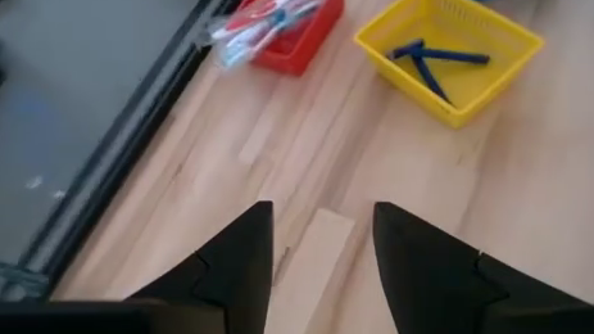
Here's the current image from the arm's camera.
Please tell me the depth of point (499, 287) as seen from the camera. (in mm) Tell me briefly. About 63 millimetres from the camera.
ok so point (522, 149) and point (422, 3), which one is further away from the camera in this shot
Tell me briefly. That's point (422, 3).
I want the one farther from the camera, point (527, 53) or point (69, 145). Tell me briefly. Point (69, 145) is the more distant one.
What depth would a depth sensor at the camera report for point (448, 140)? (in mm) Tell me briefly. I'd say 429 millimetres.
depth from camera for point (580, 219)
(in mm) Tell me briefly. Around 364 millimetres.
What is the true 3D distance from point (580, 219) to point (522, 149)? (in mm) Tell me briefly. Somewhere around 78 millimetres.
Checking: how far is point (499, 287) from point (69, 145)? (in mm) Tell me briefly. About 2018 millimetres.
